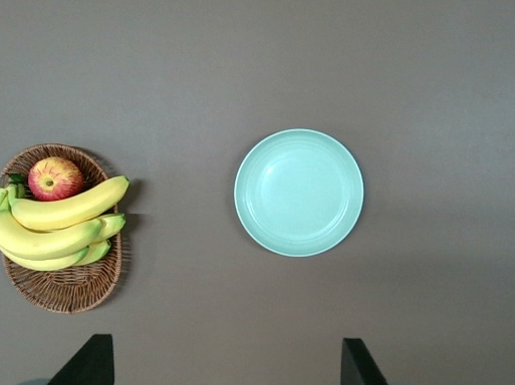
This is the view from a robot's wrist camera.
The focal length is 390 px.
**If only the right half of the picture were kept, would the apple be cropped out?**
yes

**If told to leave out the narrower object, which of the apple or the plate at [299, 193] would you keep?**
the plate

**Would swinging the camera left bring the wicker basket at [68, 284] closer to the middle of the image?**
yes

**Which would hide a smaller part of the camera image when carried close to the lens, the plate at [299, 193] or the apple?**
the apple

